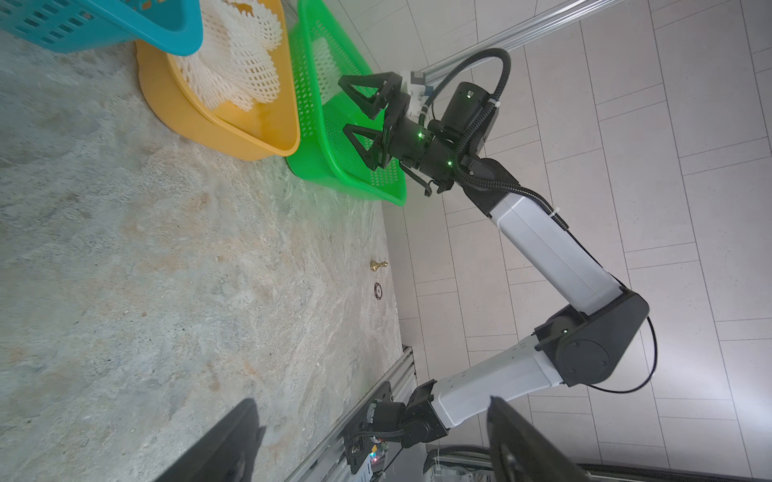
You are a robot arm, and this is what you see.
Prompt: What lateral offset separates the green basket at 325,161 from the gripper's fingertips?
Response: Left by 6.8 centimetres

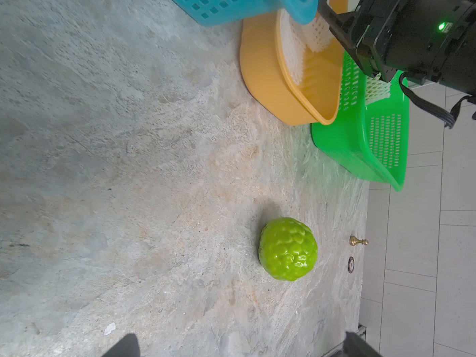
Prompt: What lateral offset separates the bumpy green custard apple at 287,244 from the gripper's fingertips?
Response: Right by 5.0 centimetres

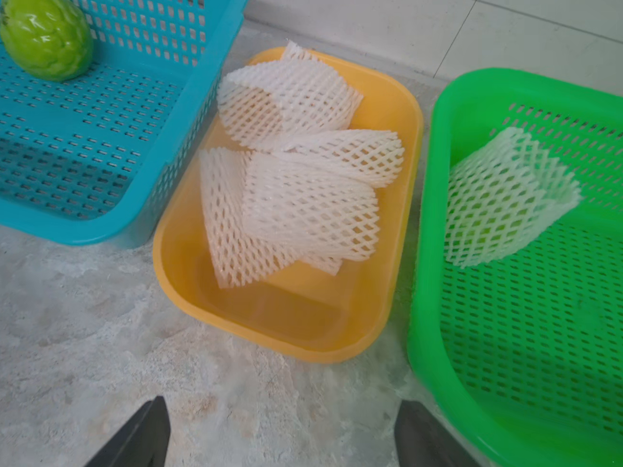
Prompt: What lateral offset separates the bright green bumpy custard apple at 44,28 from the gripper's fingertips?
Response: Left by 21.7 centimetres

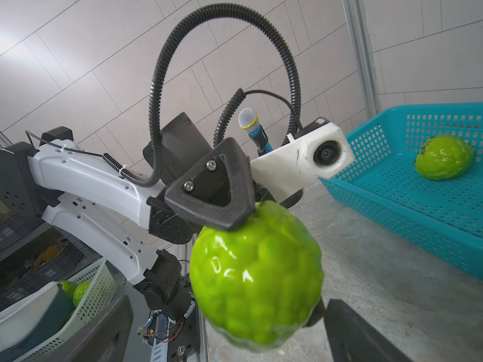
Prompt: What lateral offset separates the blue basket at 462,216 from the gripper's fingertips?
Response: Right by 38.1 centimetres

